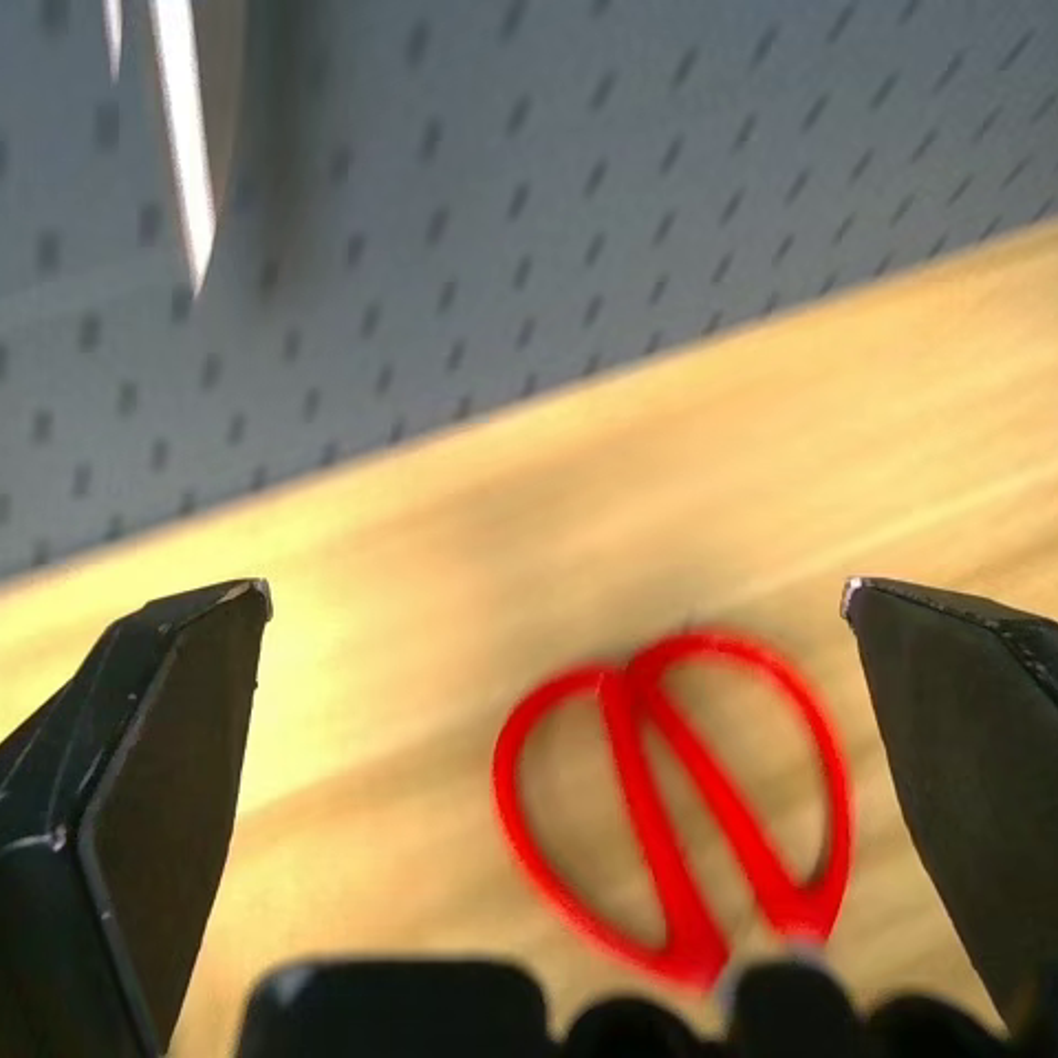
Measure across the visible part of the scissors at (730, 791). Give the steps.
True size ≈ 8.9 cm
Endpoints: (530, 876), (839, 746)
Apparent size = sqrt((839 - 530)^2 + (876 - 746)^2) = 335 px
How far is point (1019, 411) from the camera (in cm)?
29.1
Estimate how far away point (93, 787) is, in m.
0.06
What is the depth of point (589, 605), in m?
0.27
